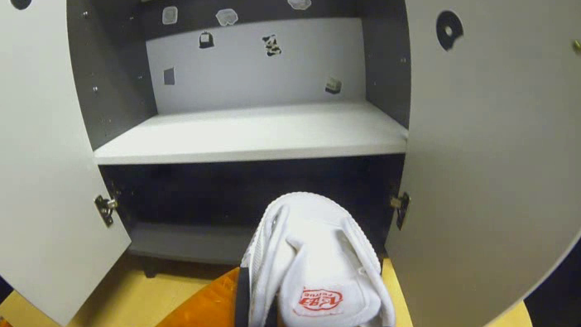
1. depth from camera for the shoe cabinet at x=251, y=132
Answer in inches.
I'd say 16.1 inches.
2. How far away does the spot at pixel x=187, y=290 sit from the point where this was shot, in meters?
Close to 0.463 meters.
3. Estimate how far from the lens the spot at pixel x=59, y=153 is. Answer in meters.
About 0.253 meters from the camera.
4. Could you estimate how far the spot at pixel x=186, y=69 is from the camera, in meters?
The spot at pixel x=186, y=69 sits about 0.538 meters away.
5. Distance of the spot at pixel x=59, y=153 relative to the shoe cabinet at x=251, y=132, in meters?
0.292 meters or so.
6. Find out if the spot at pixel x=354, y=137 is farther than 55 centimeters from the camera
Nope
